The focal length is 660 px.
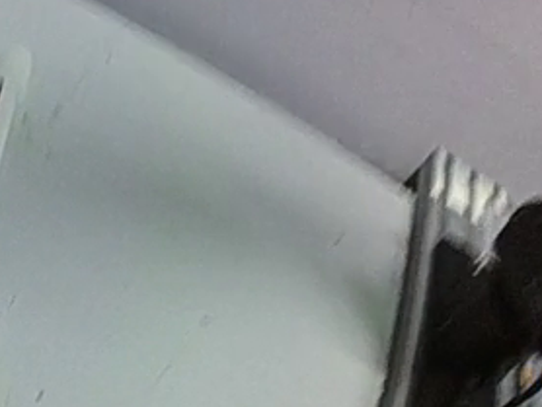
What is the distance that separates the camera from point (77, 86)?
18.72 inches

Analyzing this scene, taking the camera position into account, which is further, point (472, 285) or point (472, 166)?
point (472, 166)

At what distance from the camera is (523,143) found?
567mm

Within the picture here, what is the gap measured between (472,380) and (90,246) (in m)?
0.278

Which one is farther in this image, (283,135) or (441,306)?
(283,135)

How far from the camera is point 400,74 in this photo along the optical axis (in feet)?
1.825

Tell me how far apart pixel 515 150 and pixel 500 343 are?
21.5 cm

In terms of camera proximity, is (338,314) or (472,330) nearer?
(472,330)

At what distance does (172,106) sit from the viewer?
51.3 cm

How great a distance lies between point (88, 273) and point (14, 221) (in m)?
0.056

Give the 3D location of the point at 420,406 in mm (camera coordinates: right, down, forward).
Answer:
(103, 132, 424)

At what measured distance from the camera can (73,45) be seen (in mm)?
501

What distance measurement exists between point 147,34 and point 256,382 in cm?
31.7

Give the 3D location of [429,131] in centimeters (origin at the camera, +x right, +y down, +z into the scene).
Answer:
(14.3, -6.3, 58.4)

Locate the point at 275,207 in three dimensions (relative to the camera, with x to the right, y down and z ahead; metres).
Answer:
(0.004, 0.003, 0.500)

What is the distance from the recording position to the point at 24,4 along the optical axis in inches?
19.85

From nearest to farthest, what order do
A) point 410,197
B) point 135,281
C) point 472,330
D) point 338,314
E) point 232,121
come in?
point 135,281 → point 472,330 → point 338,314 → point 232,121 → point 410,197

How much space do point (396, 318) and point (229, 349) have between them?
15.4cm

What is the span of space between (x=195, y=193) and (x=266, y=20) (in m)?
0.178

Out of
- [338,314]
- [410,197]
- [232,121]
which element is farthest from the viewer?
[410,197]

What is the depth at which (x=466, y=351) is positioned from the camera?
441 mm

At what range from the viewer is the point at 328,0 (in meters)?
0.528

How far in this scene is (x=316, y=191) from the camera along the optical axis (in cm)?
53.4
